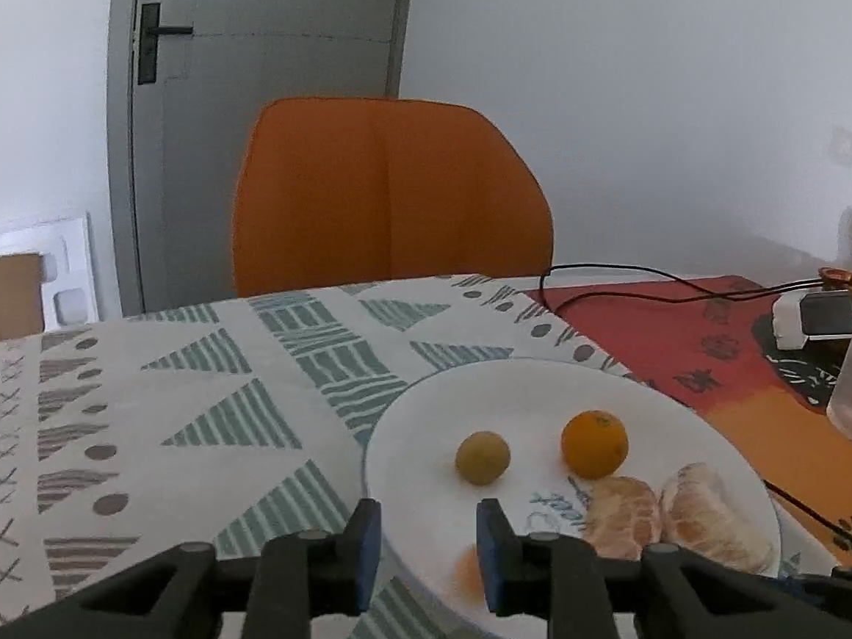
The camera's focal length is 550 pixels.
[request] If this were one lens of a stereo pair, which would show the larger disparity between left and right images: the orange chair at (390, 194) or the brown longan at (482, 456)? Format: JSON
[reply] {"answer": "the brown longan"}
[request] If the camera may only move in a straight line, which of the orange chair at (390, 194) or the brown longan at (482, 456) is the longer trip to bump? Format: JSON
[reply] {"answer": "the orange chair"}
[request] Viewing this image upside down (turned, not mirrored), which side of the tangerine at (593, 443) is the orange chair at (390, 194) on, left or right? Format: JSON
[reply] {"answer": "right"}
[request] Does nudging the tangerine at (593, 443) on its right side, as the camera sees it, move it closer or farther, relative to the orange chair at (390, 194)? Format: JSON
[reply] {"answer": "closer"}
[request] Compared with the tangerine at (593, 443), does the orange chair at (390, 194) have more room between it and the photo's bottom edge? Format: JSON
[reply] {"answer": "yes"}
